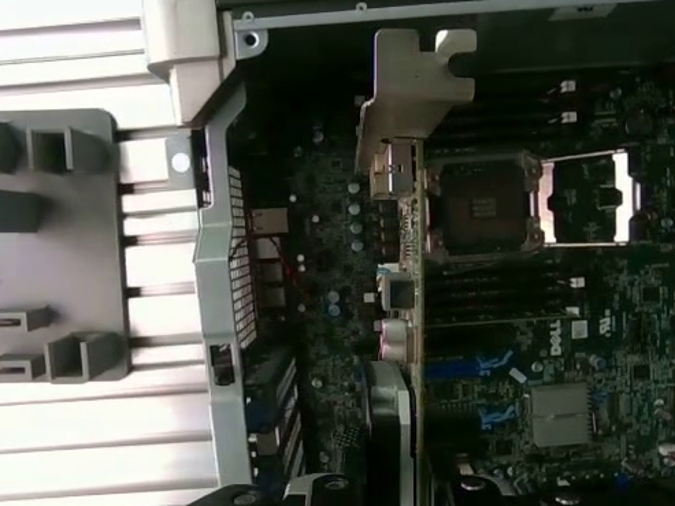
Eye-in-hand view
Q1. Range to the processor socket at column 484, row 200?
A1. Maybe 38.5 cm.

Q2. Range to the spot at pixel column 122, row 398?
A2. Maybe 43.1 cm.

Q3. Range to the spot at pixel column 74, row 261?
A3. Maybe 42.2 cm.

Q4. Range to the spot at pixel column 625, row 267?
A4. Maybe 38.5 cm.

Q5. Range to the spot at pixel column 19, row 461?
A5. Maybe 43.9 cm.

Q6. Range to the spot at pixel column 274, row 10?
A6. Maybe 24.2 cm.

